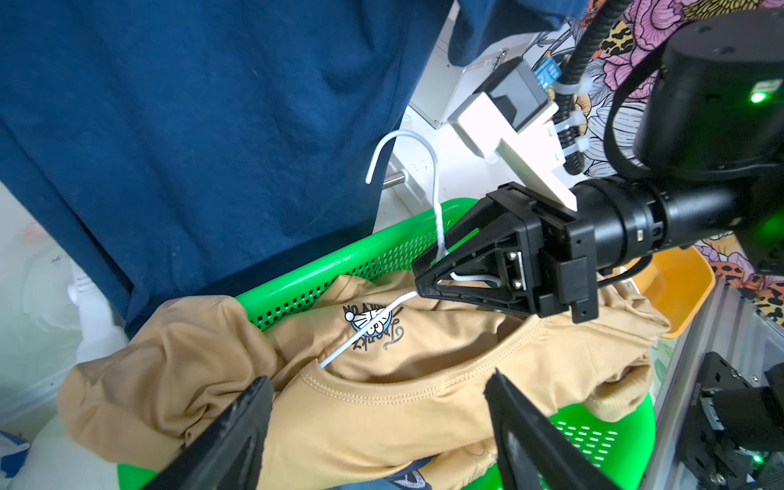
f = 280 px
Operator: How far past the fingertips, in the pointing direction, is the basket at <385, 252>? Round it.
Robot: 7 in
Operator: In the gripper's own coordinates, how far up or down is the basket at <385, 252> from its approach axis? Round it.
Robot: 2 in down
